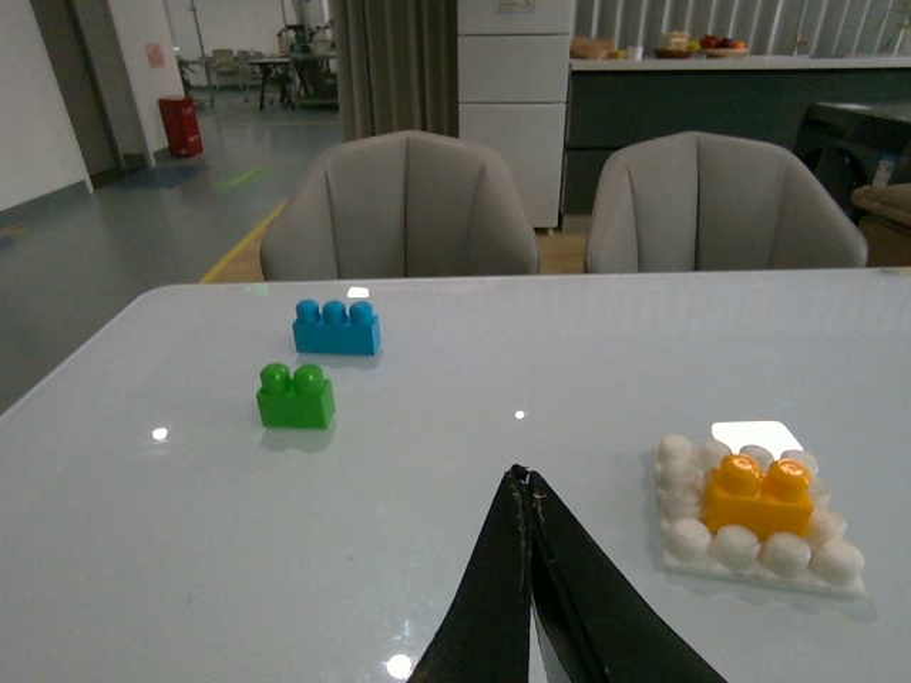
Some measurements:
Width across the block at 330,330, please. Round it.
6 centimetres

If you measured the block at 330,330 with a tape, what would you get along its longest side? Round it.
10 centimetres

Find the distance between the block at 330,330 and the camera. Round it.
66 centimetres

